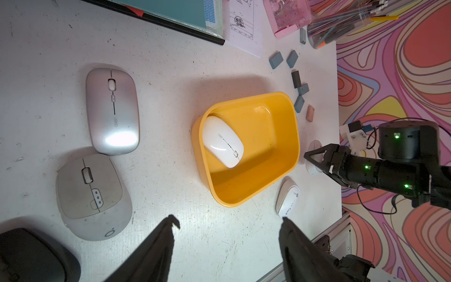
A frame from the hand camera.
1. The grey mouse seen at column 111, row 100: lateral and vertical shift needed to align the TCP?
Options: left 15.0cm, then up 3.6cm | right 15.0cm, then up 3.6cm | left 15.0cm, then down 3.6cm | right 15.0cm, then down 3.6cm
left 15.0cm, then up 3.6cm
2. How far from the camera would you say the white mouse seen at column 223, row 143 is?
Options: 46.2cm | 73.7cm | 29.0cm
29.0cm
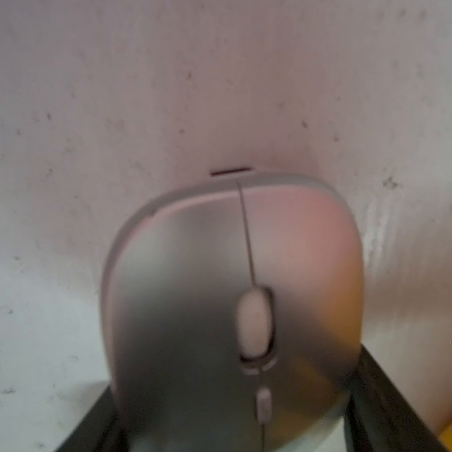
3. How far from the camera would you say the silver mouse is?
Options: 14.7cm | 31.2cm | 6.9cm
6.9cm
